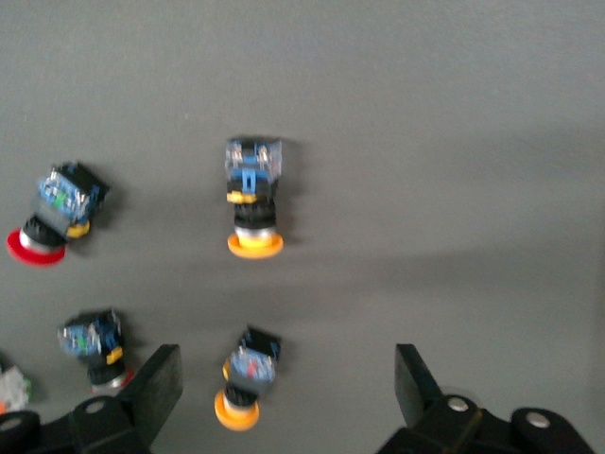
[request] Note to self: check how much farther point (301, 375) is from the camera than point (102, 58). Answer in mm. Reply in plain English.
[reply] Point (301, 375) sits deeper in the scene than point (102, 58), by 77 mm.
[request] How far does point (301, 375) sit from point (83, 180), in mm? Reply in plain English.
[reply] Between point (83, 180) and point (301, 375), the distance is 235 mm.
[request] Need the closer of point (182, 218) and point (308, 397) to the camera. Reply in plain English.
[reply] Point (182, 218) and point (308, 397) differ in depth, and the closer of them is point (182, 218).
